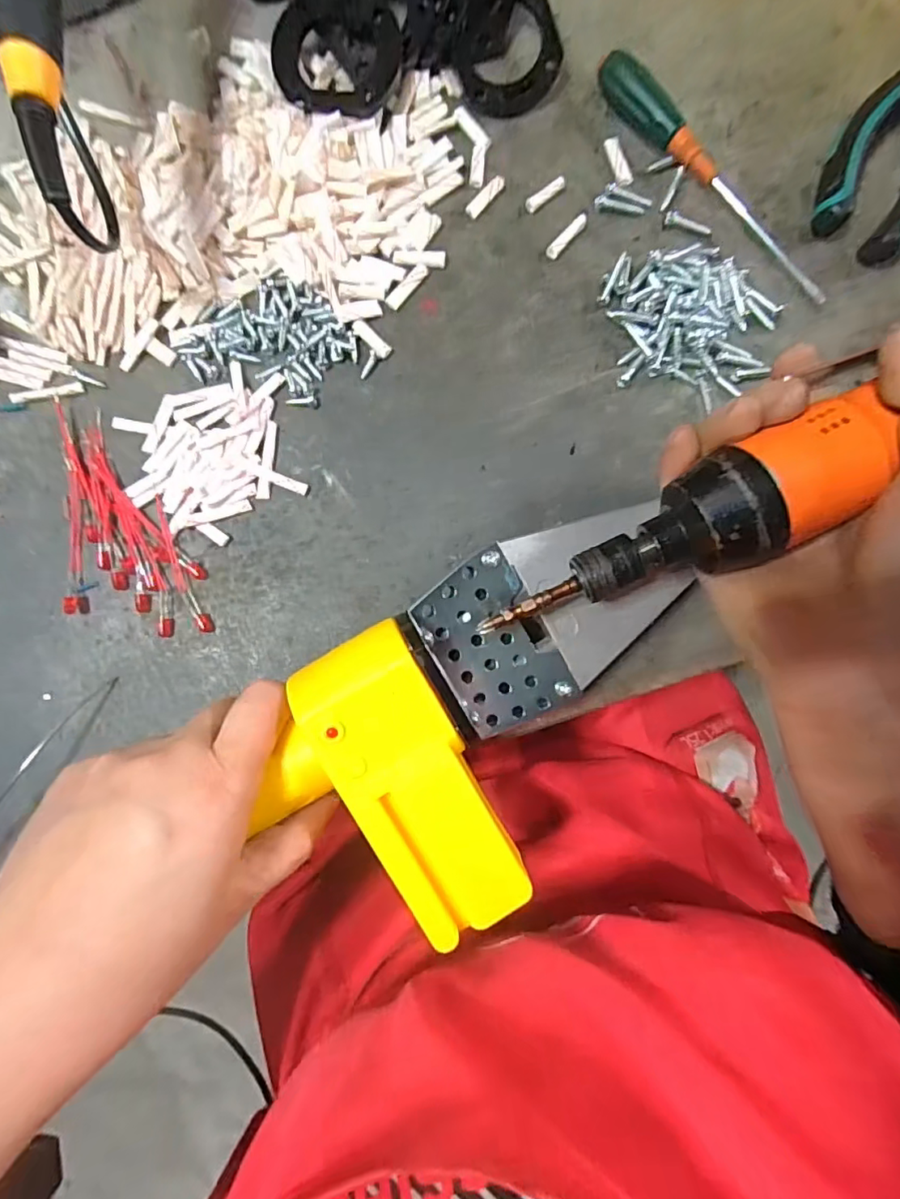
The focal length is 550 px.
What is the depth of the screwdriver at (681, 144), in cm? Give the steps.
Edge pixels: (608, 54), (818, 306)
True span across the line of sight ≈ 15.3 cm
Apparent span = sqrt((818 - 608)^2 + (306 - 54)^2) = 328 px
Distance from the camera = focal length * true span / apparent span = 550 * 15.3 / 328 = 25.7 cm
